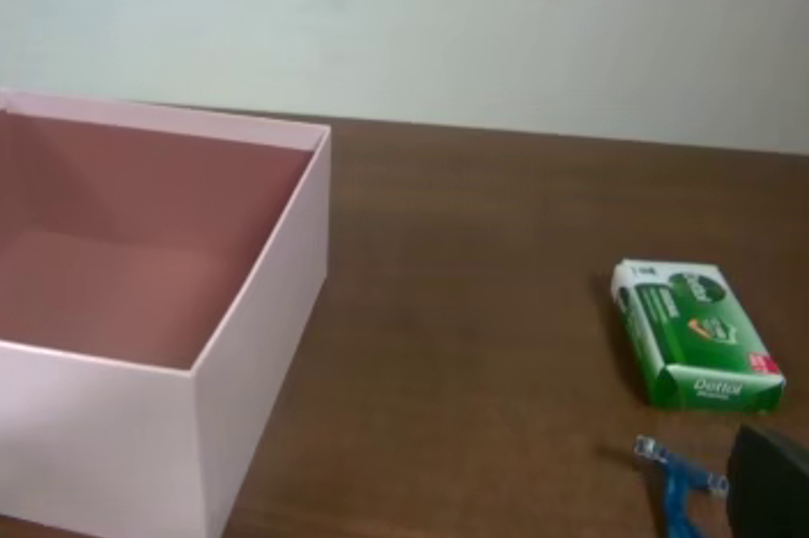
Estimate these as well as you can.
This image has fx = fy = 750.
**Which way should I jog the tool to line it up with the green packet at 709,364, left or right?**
Right.

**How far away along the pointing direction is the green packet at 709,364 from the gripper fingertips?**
0.204 meters.

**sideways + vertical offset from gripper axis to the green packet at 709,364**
0.169 meters to the right and 0.135 meters down.

